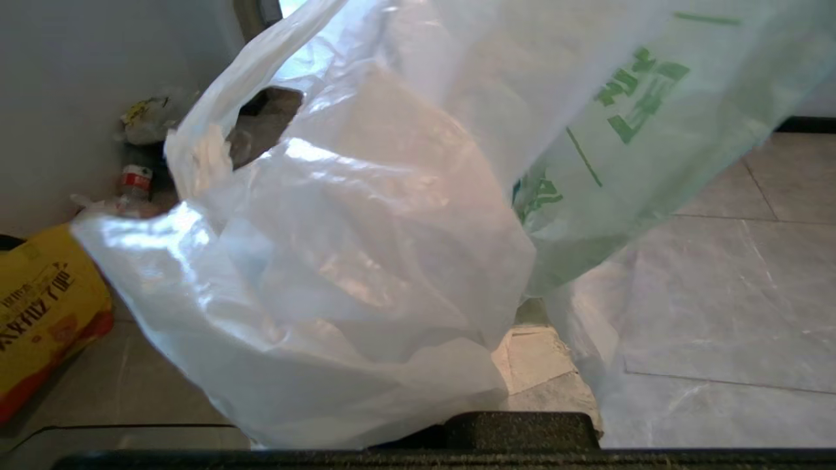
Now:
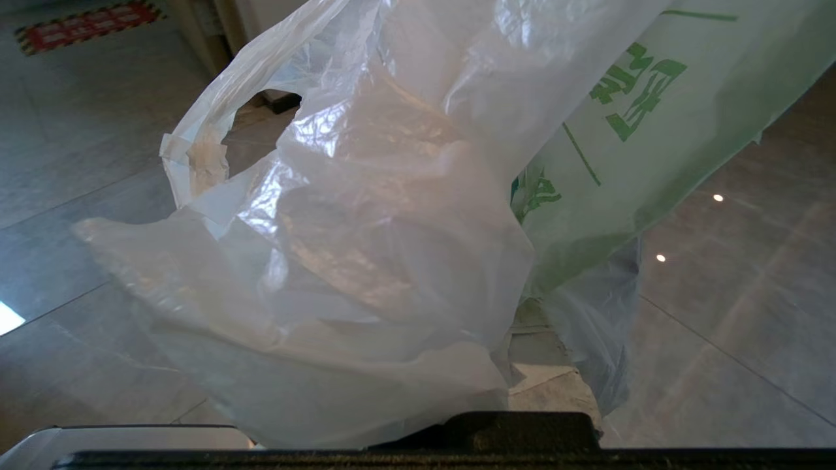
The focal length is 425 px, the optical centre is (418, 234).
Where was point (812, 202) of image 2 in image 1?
out of view
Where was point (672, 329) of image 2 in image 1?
[779, 339]
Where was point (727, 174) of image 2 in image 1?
out of view
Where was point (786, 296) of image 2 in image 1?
out of view
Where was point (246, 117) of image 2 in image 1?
hidden
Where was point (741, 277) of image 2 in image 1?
out of view
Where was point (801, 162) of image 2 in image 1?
out of view
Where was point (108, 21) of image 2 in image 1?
out of view
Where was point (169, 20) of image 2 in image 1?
out of view
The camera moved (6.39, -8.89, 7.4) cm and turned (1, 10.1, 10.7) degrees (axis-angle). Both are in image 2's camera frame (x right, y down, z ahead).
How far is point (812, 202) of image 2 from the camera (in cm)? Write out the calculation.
In image 1: out of view, so can't triangulate
Estimated depth ≈ 104.4 cm
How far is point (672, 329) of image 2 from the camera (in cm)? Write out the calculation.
In image 1: (779, 339)
Lens distortion: small
Without the rotation = (779, 339) rotated by (-1, -10.1, -10.7) degrees = (678, 279)
Disparity in y = 279 - 329 = -50 px
Pixels from centre = 279 - 234 = 45 px
Depth = (focal length * move down - pixels from centre * move ahead) / disparity = (425 * (-8.89) - 45 * 7.4) / (-50) = (-3778.25 - 333) / (-50) = -4111.25 / (-50) = 82.2 cm
